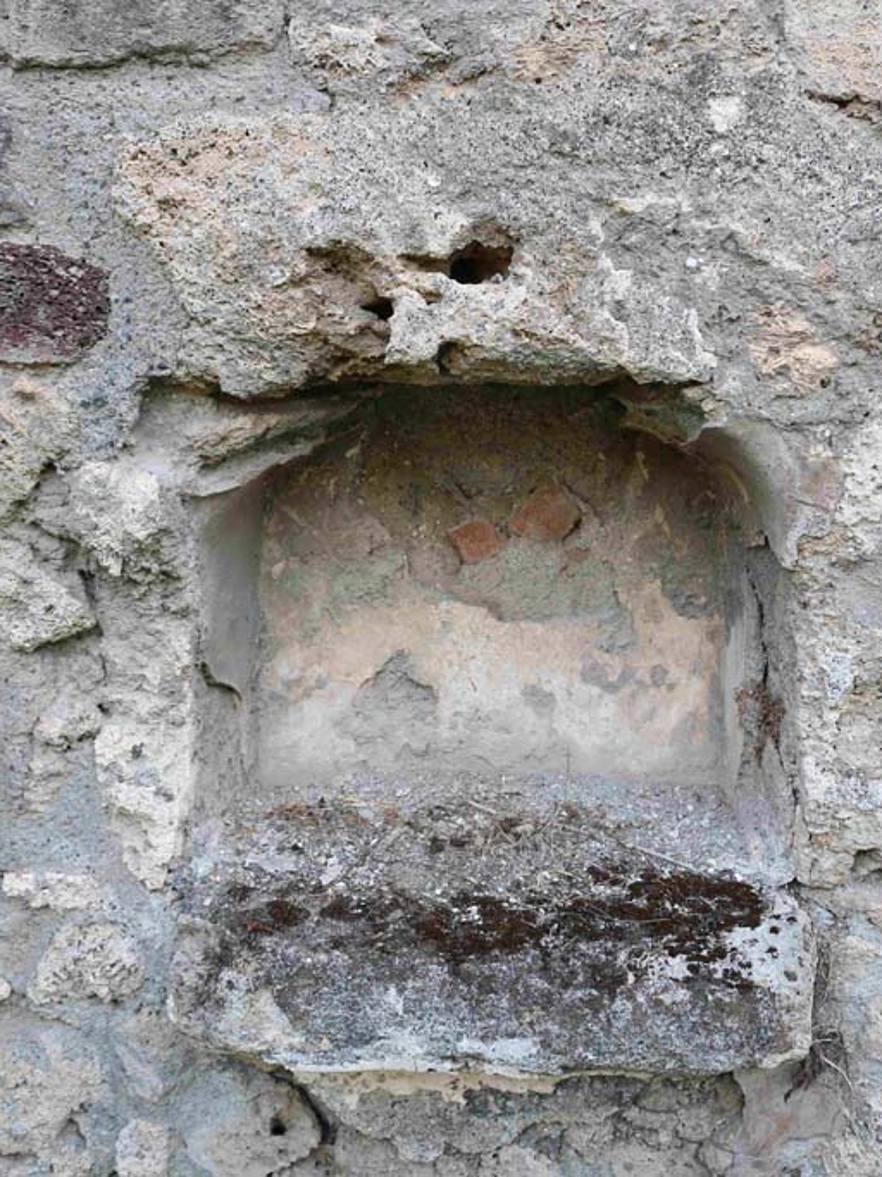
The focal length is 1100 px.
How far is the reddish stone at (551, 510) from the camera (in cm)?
150.0
